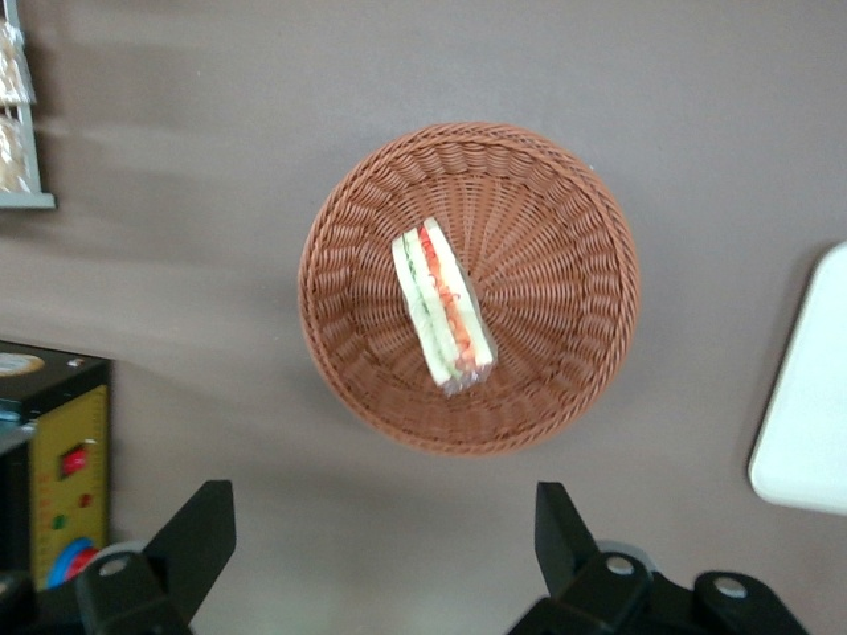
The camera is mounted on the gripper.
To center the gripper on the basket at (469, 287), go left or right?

right

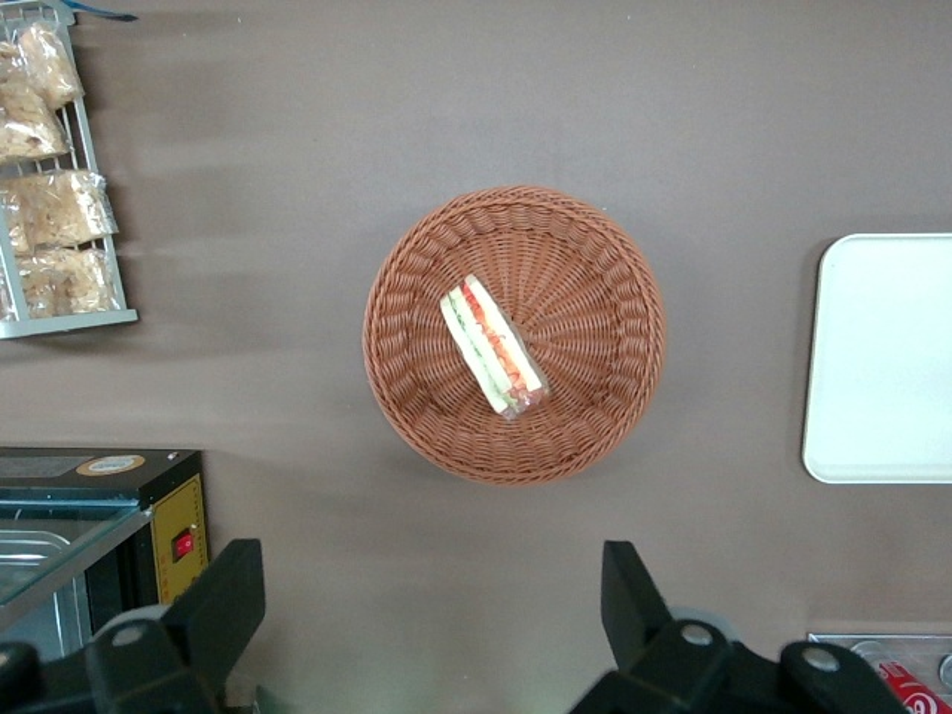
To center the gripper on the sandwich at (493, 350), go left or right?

right

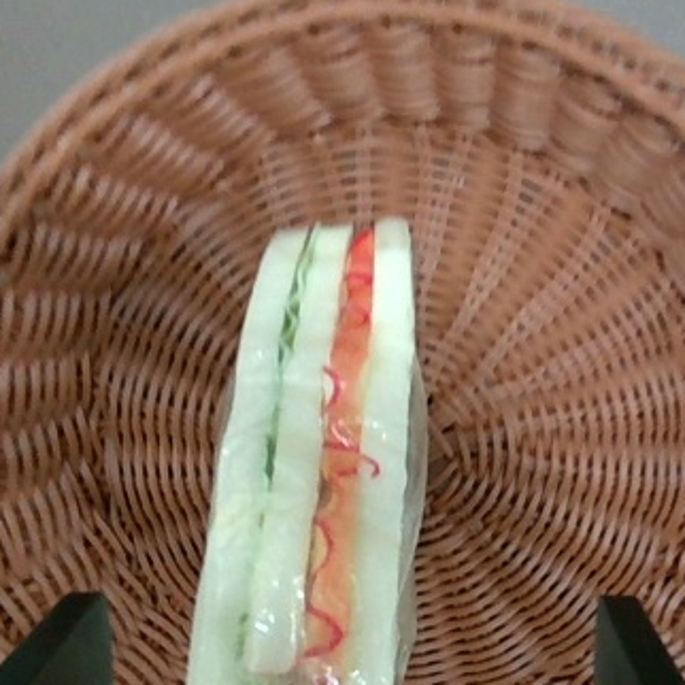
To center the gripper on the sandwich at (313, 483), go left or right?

left

